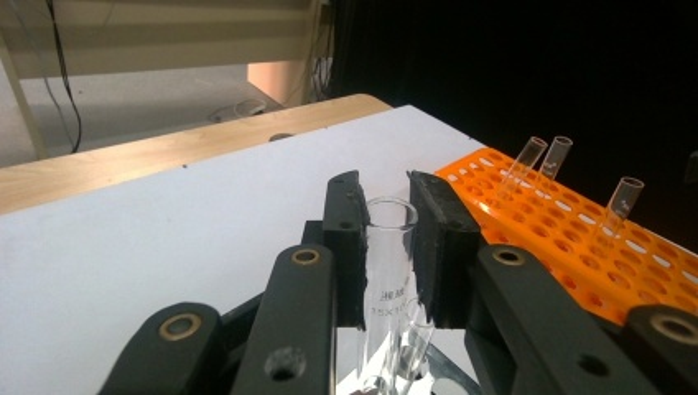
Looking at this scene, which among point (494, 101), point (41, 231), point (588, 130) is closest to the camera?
point (41, 231)

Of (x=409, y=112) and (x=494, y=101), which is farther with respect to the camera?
(x=494, y=101)

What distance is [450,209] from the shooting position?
86mm

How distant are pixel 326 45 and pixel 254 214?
4.996ft

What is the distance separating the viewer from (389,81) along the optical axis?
1.426m

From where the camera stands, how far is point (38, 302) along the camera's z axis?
0.232 m

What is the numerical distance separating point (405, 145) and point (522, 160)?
20.7 cm

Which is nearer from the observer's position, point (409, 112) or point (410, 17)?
point (409, 112)

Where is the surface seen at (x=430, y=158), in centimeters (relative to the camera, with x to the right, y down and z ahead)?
(11.1, -5.3, 48.5)

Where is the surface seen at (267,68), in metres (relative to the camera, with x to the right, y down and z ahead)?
(-0.461, -0.733, 2.020)

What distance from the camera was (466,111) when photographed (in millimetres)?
1193

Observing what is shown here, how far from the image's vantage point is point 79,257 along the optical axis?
26.4 centimetres

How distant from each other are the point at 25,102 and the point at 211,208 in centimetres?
131.4

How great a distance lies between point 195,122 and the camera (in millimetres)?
1721

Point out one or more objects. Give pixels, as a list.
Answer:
- clear glass test tube (386,272)

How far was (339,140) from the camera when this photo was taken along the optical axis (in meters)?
0.479

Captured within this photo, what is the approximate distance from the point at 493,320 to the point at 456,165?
330 mm

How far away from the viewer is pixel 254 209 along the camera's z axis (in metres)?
0.341
